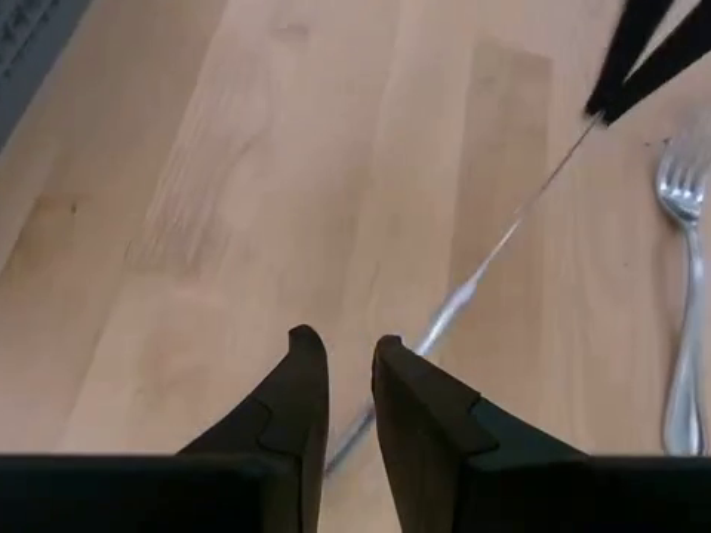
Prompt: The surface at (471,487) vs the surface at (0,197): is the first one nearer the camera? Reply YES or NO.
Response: YES

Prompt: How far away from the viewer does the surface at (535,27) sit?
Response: Maybe 293 mm.

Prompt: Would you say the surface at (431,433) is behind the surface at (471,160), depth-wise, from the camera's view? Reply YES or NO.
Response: NO

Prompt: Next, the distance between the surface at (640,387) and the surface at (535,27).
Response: Close to 208 mm.

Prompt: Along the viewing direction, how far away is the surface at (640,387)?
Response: Estimated at 230 mm.

